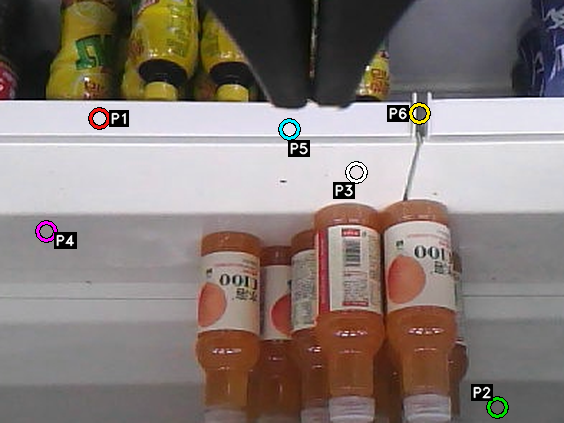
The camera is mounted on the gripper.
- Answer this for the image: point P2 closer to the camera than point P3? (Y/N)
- N
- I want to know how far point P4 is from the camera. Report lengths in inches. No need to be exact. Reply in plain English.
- Point P4 is at a depth of 29 inches.
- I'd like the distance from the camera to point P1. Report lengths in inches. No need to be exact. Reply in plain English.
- Along the camera's viewing axis, point P1 is 23 inches out.
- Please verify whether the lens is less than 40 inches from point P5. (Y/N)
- Y
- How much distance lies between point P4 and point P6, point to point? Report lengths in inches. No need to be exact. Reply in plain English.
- The estimated distance from point P6 to point P4 is 16 inches.
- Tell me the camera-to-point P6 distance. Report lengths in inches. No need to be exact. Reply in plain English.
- Along the camera's viewing axis, point P6 is 22 inches out.
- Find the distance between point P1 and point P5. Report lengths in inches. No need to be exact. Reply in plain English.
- Straight-line distance, point P1 to point P5: 6 inches.
